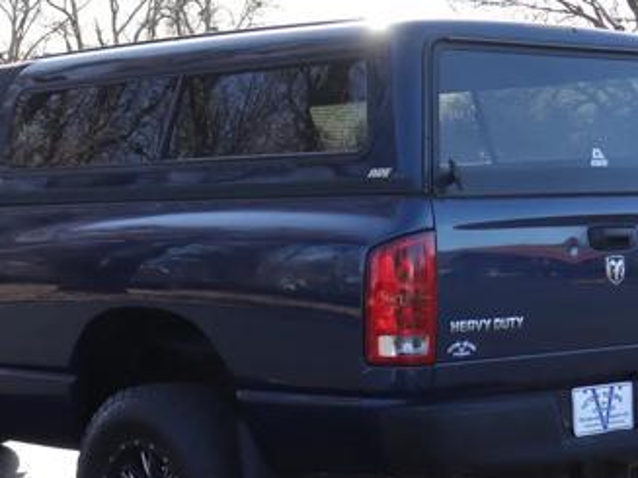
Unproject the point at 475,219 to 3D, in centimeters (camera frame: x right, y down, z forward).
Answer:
(48, -6, 467)

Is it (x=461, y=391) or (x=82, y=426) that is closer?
(x=461, y=391)

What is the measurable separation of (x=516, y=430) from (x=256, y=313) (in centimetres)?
88

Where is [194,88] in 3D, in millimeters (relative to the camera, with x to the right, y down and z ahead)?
(-442, -532, 5340)

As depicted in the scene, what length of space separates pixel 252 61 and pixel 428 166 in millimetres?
854

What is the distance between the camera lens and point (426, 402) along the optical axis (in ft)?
15.0

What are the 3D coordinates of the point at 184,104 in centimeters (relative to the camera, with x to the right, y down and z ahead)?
(-48, -48, 535)

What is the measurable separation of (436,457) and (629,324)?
3.06ft

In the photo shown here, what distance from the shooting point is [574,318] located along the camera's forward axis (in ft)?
16.1

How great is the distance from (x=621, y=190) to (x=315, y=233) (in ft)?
3.87

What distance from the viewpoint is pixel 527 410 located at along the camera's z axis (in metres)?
4.71

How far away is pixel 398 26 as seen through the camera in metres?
4.88

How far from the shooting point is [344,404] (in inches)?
182

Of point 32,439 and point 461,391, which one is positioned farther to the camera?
point 32,439

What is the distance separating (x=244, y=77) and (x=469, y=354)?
128 centimetres

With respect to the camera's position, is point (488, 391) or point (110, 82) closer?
point (488, 391)

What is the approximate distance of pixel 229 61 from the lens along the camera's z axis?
524cm

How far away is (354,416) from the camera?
4.60 m

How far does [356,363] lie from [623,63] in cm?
184

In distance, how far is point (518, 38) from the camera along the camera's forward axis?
5283 mm

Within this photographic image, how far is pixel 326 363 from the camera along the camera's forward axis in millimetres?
4637
